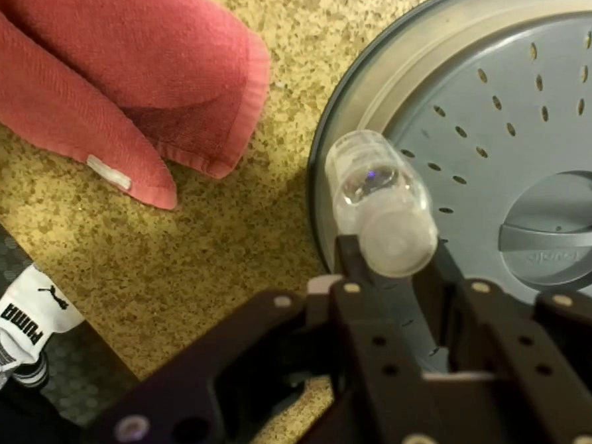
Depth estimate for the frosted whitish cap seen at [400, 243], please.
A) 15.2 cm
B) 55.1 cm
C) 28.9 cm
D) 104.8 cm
A) 15.2 cm
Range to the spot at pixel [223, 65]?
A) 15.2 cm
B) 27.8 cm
B) 27.8 cm
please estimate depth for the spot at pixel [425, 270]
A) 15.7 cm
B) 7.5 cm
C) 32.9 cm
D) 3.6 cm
A) 15.7 cm
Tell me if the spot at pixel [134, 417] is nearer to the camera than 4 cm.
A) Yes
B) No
B) No
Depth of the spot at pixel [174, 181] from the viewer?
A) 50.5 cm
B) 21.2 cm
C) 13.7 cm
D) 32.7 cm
D) 32.7 cm
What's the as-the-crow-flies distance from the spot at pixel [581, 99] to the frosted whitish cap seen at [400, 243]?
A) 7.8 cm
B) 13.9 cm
B) 13.9 cm
